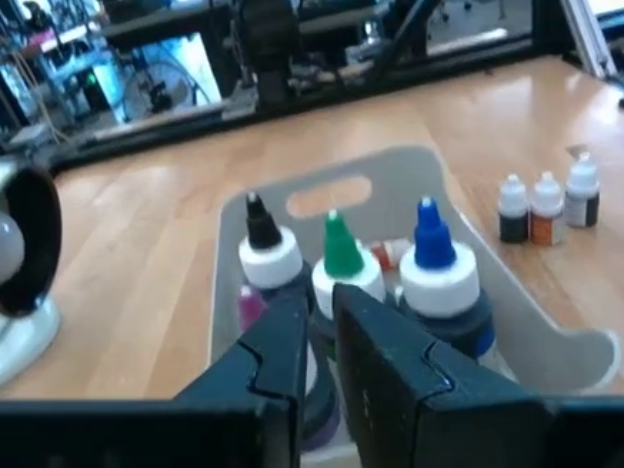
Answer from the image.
**As seen in the frame, on which horizontal side of the fingertips is the tray located at [561, 360]?
Options: left | right**
right

**For the tray located at [561, 360], the stationary target, which direction must the blue-tipped bottle located at [444, 297] be moved horizontally in the image?
Options: left | right**
right

**If the gripper moves 1.3 inches straight forward, do its fingertips undershoot the position level with the blue-tipped bottle located at [444, 297]?
Options: Yes | No**
Yes

